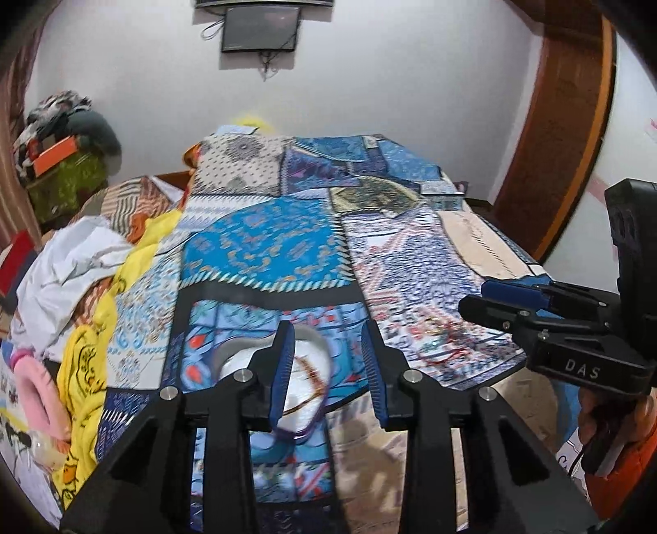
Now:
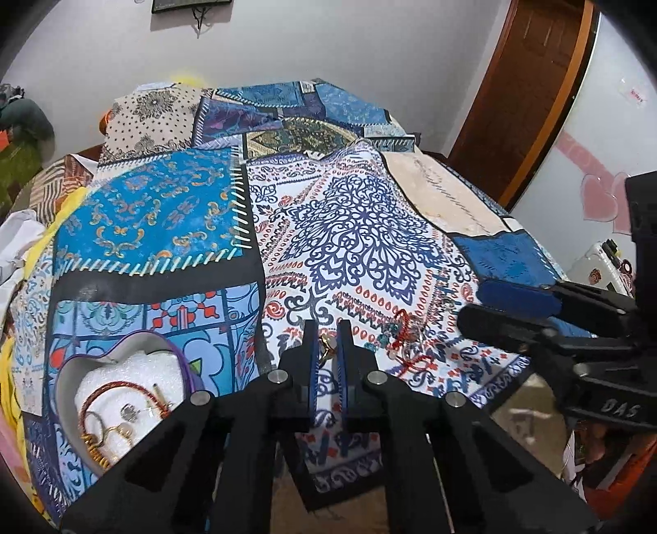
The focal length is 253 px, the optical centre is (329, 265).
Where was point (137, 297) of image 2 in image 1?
[273, 305]
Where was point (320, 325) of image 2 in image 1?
[409, 323]
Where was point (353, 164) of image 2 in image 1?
[421, 225]
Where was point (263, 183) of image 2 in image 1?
[356, 235]
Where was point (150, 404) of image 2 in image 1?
[300, 368]
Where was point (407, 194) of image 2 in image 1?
[457, 247]
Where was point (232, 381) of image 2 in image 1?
[349, 359]
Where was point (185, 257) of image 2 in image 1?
[306, 282]
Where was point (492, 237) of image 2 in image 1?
[517, 279]
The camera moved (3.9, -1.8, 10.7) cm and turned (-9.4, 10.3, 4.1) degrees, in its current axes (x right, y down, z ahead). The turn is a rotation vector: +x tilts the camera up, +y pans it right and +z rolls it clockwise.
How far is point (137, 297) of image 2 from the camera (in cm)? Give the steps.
Same point in image 1: (273, 305)
Lens distortion: too large to triangulate
Depth ~ 15.4 cm
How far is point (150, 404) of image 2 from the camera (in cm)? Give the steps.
Same point in image 1: (300, 368)
Lens distortion: too large to triangulate
Depth ~ 9.2 cm
